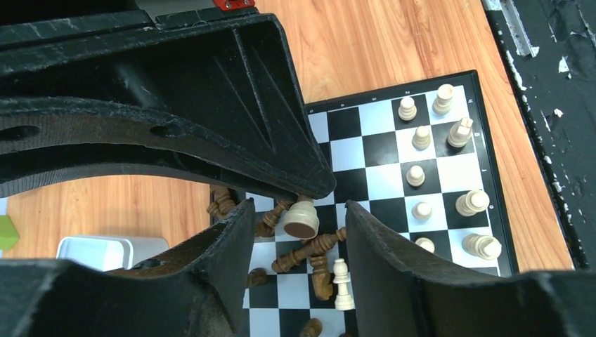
In camera coordinates, the spot at x=112, y=70 has a depth of 3 inches.
From the viewpoint of this photo, the pale pawn at x=342, y=284 is 10 inches away.
The straight-line distance between the pale pawn at x=342, y=284 and the spot at x=421, y=127 is 6 inches.
The depth at the spot at x=144, y=207 is 15 inches.
The spot at x=91, y=211 is at a depth of 16 inches.
The range from the camera to the spot at x=582, y=185 is 10 inches.
